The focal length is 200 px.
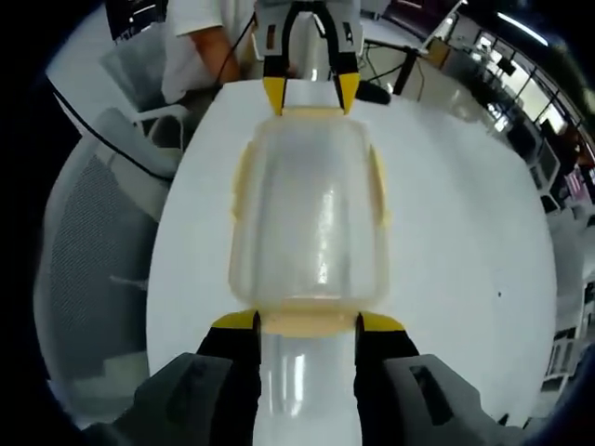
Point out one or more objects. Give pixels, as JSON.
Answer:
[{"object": "side latch", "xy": [379, 186]}]

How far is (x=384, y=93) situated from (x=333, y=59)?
297mm

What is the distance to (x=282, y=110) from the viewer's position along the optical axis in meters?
0.171

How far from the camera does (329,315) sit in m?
0.111

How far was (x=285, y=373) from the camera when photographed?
6.94 inches

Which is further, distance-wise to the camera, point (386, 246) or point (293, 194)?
point (386, 246)

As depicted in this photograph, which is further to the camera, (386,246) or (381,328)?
(386,246)

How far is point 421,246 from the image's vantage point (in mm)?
240

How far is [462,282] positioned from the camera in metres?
0.223

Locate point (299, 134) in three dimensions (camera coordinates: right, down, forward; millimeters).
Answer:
(-7, -108, 212)

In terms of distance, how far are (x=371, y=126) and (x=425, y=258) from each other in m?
0.251

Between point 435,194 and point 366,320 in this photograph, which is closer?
point 366,320

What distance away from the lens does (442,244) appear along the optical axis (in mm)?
243

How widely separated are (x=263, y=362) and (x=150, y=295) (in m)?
0.176

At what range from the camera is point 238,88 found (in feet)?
1.180

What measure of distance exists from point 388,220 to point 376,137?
165 mm

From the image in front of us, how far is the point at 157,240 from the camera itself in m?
0.223

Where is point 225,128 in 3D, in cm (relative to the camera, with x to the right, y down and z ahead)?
(-14.4, -17.6, 30.2)
